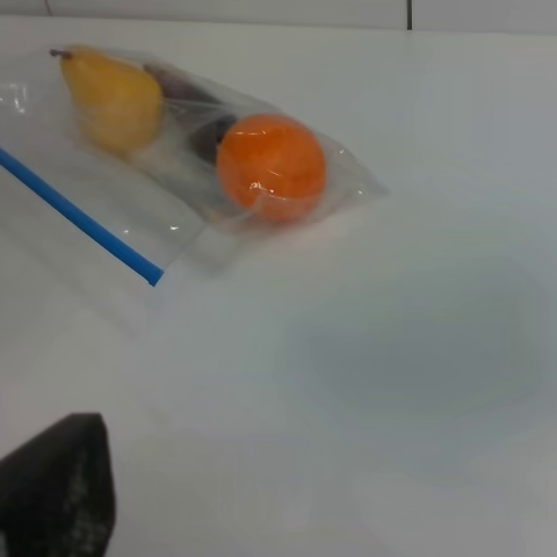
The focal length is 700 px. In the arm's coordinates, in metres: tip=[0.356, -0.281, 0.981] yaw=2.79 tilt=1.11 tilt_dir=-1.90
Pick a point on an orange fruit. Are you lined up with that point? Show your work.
Orange fruit: at (269, 165)
Going straight down, the gripper lands: below the image
Offset right in the image: about -0.073 m
Offset up in the image: about 0.321 m
Image right, in the arm's axes = (cos(yaw), sin(yaw)) = (cos(2.79), sin(2.79)) = (-0.939, 0.344)
Image up, in the arm's axes = (-sin(yaw), cos(yaw)) = (-0.344, -0.939)
Move = offset right * image right + offset up * image up = -0.073 * (-0.939, 0.344) + 0.321 * (-0.344, -0.939) = (-0.042, -0.327) m
Target = tip + move = (0.356, -0.281) + (-0.042, -0.327) = (0.314, -0.608) m
Distance to move = sqrt((-0.042)^2 + (-0.327)^2) = 0.330 m
Lined up (within 0.02 m)? 0.330 >= 0.02, so no
